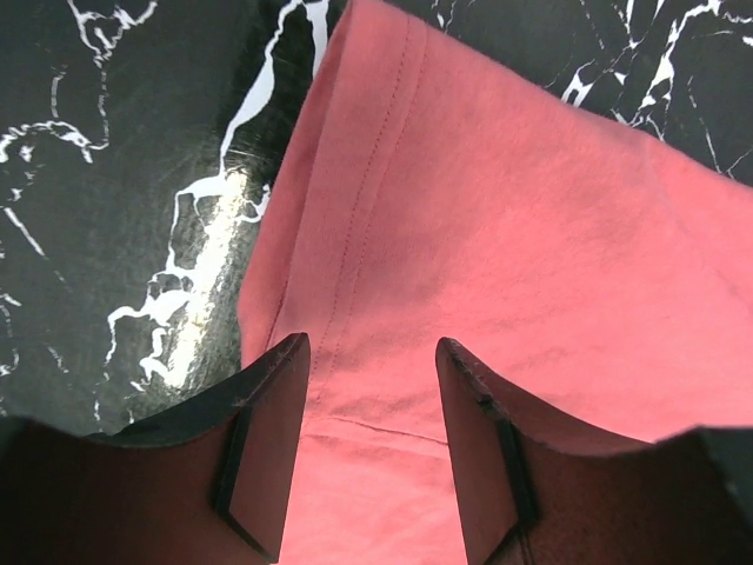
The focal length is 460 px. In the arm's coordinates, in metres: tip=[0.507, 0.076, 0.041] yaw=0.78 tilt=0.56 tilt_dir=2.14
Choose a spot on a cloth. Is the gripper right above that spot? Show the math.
Cloth: at (451, 203)
Spot straight below the gripper: (370, 338)
Gap right in the image ≈ 0.024 m
Gap up in the image ≈ 0.045 m
Image right, in the arm's axes = (cos(yaw), sin(yaw)) = (cos(0.78), sin(0.78)) = (0.711, 0.703)
Image up, in the arm's axes = (-sin(yaw), cos(yaw)) = (-0.703, 0.711)
Move = gap right × image right + gap up × image up = 0.024 × (0.711, 0.703) + 0.045 × (-0.703, 0.711) = (-0.015, 0.049) m
Goal = tip + move = (0.507, 0.076) + (-0.015, 0.049) = (0.492, 0.125) m
Distance to move = √((-0.015)² + 0.049²) = 0.051 m
Lined up (within 0.02 m)? 0.051 ≥ 0.02, so no
